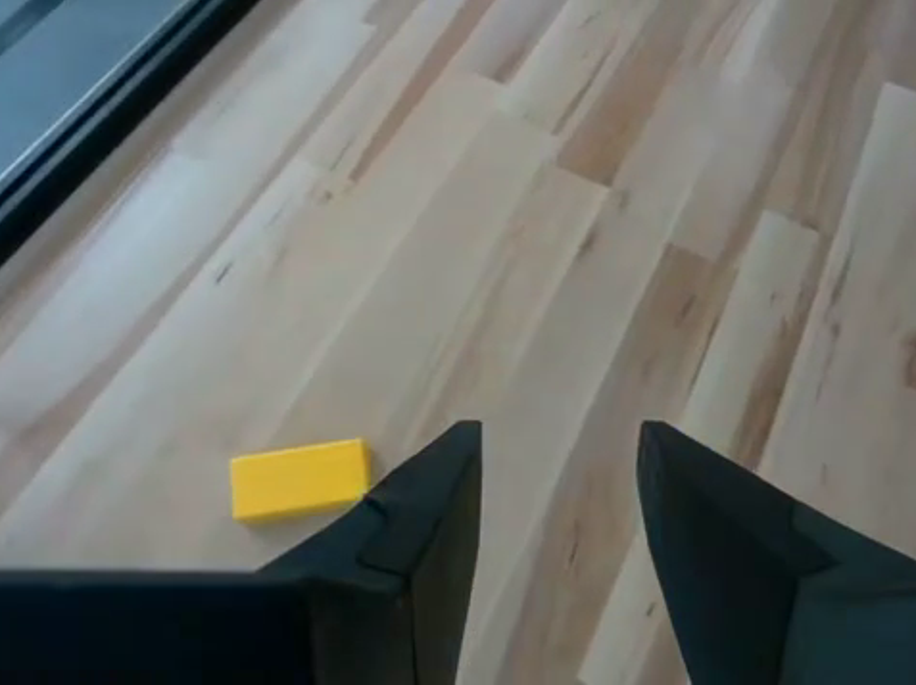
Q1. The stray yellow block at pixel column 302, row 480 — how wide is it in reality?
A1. About 2.9 cm.

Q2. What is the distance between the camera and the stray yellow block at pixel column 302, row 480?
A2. About 28.6 cm.

